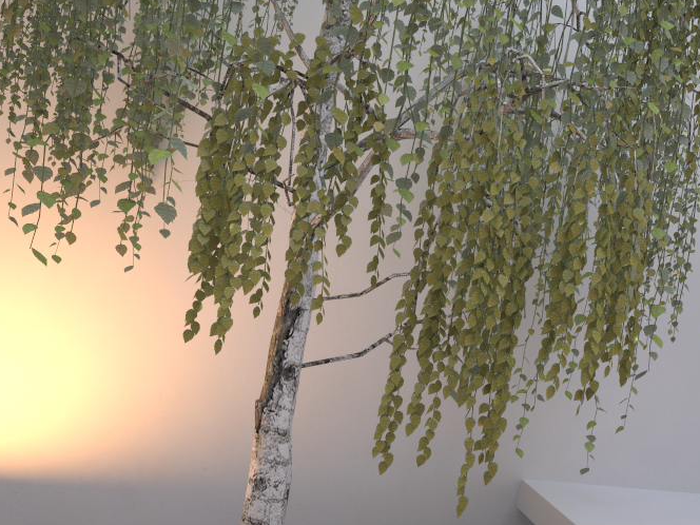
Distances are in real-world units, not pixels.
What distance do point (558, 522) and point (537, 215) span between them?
1.26 m

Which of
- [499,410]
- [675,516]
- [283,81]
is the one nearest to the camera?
[499,410]

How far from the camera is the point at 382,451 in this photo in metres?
1.66

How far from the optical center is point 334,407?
9.93 feet

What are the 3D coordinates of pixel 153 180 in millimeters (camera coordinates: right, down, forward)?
(-556, -228, 3005)

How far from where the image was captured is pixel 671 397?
3.11 m

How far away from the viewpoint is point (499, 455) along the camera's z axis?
121 inches

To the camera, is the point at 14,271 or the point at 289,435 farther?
the point at 14,271

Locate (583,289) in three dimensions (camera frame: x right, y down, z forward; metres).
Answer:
(0.79, 0.08, 3.09)

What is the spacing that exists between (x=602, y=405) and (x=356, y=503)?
0.91 metres

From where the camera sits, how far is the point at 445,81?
97.6 inches

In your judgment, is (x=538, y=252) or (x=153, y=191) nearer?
(x=153, y=191)

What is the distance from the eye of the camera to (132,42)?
2.87 metres

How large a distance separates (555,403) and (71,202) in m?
1.60

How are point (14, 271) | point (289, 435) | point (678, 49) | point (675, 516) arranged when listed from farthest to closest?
point (14, 271)
point (675, 516)
point (289, 435)
point (678, 49)

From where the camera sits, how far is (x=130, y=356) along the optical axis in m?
2.99

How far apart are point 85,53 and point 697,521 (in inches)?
82.6

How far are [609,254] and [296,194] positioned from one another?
1.76 ft

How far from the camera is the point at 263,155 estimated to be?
160 cm

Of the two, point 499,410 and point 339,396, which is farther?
point 339,396

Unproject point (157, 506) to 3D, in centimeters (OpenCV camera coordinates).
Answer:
(-57, 76, 299)

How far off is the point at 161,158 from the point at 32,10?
1134mm

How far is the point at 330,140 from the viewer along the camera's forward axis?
1662mm
